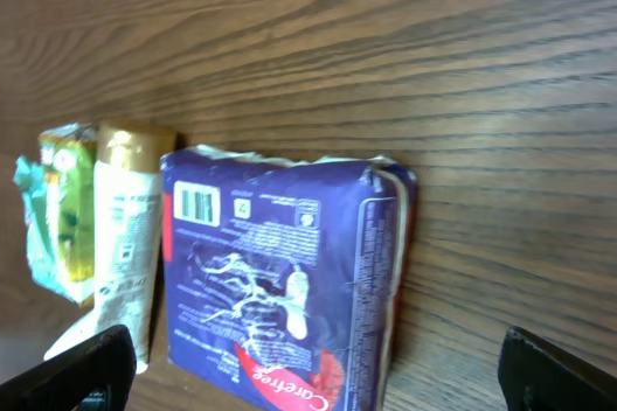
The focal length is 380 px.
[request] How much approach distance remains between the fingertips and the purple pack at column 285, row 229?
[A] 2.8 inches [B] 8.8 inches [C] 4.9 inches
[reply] A
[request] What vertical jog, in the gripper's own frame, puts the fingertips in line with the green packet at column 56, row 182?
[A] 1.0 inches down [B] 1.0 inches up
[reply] A
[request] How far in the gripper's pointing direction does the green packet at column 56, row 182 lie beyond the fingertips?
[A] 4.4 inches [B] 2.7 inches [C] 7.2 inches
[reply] C
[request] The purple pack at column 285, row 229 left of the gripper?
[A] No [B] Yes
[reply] B
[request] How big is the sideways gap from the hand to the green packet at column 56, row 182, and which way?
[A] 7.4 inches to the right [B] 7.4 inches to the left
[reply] B
